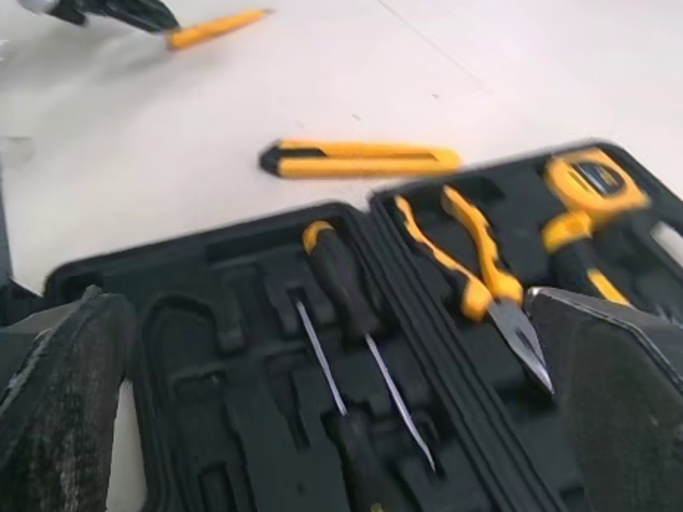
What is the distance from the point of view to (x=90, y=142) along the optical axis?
0.439 metres

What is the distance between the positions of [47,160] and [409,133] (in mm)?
278

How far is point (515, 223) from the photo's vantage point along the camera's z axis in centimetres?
35.7

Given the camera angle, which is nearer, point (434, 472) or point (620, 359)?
point (620, 359)

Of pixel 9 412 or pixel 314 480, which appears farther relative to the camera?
pixel 314 480

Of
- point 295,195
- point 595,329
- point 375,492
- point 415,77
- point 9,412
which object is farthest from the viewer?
point 415,77

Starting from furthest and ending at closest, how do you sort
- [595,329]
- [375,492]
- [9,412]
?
[375,492] → [595,329] → [9,412]

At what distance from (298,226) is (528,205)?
0.471 feet

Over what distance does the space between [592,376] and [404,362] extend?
0.213 m

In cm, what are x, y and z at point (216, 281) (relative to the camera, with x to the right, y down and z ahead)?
(-7.3, 1.4, 32.8)

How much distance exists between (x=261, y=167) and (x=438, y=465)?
24.8 cm

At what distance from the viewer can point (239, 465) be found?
0.859ft

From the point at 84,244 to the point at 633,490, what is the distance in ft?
1.176

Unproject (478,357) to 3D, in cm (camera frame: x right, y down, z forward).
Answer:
(6.7, 5.0, 29.4)

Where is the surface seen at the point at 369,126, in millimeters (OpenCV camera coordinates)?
(21, -102, 461)

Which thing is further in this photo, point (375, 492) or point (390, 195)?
point (390, 195)

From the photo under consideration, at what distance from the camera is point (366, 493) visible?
24.7cm

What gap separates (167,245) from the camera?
13.32 inches

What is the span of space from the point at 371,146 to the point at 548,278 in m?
0.157

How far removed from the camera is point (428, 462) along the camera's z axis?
264mm

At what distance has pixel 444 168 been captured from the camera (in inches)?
16.55

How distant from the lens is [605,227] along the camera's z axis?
35.5 centimetres

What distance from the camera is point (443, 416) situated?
0.904ft
